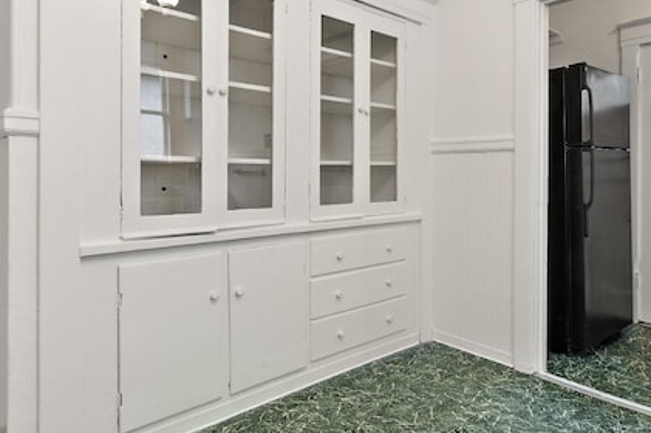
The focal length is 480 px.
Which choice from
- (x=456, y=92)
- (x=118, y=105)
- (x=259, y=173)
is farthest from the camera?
(x=456, y=92)

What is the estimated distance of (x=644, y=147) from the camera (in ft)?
10.6

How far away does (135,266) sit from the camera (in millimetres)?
1990

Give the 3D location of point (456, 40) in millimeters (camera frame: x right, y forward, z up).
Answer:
(838, 2890, 1115)

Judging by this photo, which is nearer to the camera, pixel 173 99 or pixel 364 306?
pixel 173 99

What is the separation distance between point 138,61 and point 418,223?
185cm

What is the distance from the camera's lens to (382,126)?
2.91 m

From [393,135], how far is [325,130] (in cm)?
54

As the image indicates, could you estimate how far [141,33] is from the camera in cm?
198

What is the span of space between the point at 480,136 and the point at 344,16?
41.8 inches

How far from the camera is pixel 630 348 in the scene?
2.85m

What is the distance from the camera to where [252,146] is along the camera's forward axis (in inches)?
93.4

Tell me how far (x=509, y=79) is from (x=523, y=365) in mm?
1634

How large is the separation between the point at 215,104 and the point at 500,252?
5.79 feet

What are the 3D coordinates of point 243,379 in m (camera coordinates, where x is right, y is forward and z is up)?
(-0.37, 2.31, -0.75)

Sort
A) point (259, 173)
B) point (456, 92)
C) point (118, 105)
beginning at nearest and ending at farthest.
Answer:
point (118, 105), point (259, 173), point (456, 92)

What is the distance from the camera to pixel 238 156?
2324 mm

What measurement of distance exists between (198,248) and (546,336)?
197 centimetres

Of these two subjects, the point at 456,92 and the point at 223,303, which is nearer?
the point at 223,303

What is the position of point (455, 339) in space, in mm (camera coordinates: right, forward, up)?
(844, 3010, -788)

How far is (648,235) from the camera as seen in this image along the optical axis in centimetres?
325

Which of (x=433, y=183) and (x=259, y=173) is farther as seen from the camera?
(x=433, y=183)

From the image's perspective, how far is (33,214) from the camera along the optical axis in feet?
5.83
